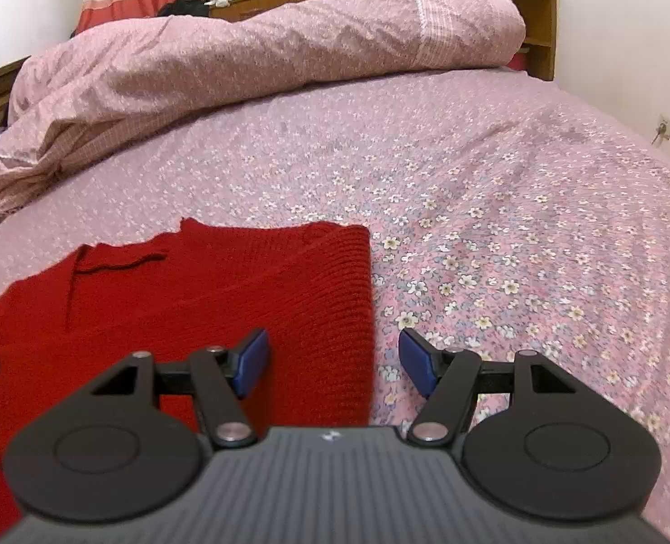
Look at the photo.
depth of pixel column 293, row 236 Somewhere near 22.6 centimetres.
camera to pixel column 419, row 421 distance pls That's 6.2 centimetres.
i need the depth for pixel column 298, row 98 I'd say 49.8 centimetres.
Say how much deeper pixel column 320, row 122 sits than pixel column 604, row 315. Pixel column 320, row 122 is farther by 25.3 centimetres.
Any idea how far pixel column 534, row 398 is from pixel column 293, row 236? They're about 18.7 centimetres apart.
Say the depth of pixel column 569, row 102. That's 38.2 centimetres.
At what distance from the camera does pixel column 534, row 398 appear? About 6.2 centimetres from the camera.
